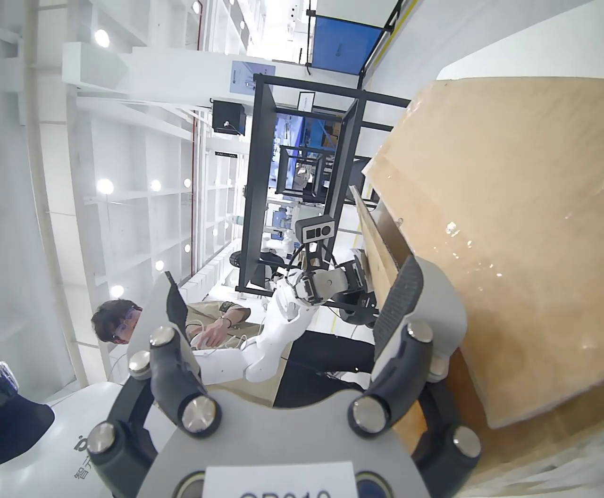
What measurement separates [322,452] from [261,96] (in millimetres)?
882

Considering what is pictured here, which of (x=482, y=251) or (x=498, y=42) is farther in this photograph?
(x=498, y=42)

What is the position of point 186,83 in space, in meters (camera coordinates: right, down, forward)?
(-1.548, -2.378, 3.195)

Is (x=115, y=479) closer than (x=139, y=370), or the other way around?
(x=115, y=479)

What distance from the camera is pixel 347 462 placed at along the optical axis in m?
0.050

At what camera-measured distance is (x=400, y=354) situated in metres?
0.067

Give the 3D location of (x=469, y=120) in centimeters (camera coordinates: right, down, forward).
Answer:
(13.1, -9.3, 15.7)

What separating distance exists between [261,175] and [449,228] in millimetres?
862

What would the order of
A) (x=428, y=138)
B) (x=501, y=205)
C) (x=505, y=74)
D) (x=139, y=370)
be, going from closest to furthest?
1. (x=139, y=370)
2. (x=501, y=205)
3. (x=428, y=138)
4. (x=505, y=74)

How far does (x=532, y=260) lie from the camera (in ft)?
0.258

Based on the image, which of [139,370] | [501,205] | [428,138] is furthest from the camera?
[428,138]

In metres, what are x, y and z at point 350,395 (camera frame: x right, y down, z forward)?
(0.017, 0.043, 0.065)

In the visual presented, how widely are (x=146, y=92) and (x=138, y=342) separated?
174.93 inches

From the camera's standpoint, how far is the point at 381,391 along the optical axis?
62 mm

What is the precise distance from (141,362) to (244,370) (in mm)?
562

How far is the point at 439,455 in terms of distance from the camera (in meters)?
0.057

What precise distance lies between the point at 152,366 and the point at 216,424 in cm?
2.9

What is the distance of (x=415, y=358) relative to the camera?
6.5 cm

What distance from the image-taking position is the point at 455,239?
0.383ft

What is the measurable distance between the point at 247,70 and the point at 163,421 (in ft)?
12.885

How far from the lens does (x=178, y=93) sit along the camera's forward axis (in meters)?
3.242

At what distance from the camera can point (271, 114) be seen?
907mm

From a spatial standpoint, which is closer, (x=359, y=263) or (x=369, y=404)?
(x=369, y=404)
